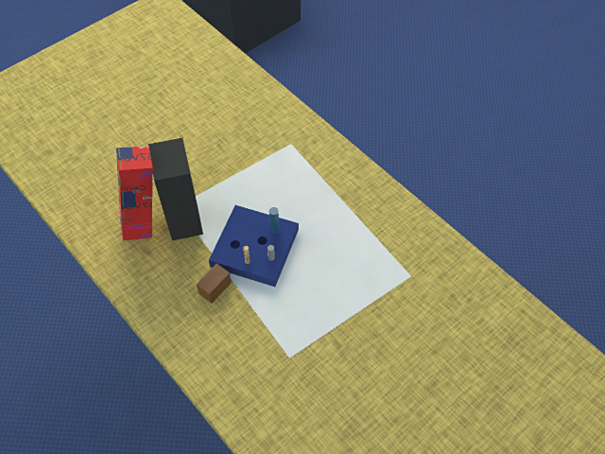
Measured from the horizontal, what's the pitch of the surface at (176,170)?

1 deg.

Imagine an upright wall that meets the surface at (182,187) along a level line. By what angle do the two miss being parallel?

0 deg.

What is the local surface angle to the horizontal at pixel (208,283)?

0 deg.

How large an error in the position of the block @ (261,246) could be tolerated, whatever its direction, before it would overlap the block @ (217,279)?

0.6 centimetres.

